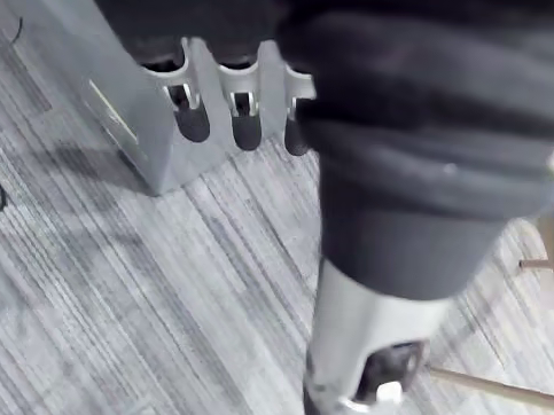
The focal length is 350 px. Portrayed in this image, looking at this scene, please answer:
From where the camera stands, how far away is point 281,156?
64.0 cm

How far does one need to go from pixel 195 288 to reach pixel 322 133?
547 millimetres

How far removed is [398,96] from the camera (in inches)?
1.89

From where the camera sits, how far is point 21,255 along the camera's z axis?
0.502 meters

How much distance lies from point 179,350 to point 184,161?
0.295 metres

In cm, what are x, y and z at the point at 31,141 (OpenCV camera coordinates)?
(-36.1, -9.7, 52.5)

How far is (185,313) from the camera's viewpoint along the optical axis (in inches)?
21.92

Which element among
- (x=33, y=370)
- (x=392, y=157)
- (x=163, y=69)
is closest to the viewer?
(x=392, y=157)

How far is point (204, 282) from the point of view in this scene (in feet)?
1.872

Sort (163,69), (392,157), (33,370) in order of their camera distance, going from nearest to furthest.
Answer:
(392,157) < (163,69) < (33,370)

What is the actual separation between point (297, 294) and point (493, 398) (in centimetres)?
49.6

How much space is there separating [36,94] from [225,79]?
52.9cm

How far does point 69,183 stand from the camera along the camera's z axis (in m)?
0.533

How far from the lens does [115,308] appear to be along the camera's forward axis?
52.9 centimetres

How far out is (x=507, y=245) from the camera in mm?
777

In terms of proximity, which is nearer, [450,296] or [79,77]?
[450,296]

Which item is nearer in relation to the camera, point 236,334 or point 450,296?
point 450,296

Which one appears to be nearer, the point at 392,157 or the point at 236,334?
the point at 392,157

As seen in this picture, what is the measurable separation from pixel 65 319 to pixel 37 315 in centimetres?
3.6

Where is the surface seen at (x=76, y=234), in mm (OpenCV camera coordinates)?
(-298, 40, 527)

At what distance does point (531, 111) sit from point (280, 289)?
58.1 cm

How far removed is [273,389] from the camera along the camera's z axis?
0.579 m

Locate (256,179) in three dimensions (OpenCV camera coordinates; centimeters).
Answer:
(-3.7, -5.0, 61.2)
